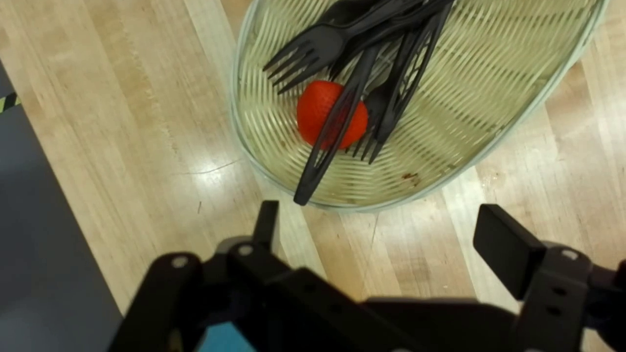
**Question:** Depth-wise, which is further back, the basket @ column 489, row 93 or the point at column 21, row 222?
A) the basket @ column 489, row 93
B) the point at column 21, row 222
**Answer:** B) the point at column 21, row 222

**Question:** What's the camera depth reading for the dark fork @ column 324, row 44?
A) 0.305 m
B) 0.213 m
C) 0.148 m
D) 0.103 m
**Answer:** B) 0.213 m

**Question:** Of the point at column 493, row 217 and the dark utensil @ column 309, row 181, which is a longer way from the camera?
A) the dark utensil @ column 309, row 181
B) the point at column 493, row 217
**Answer:** A) the dark utensil @ column 309, row 181

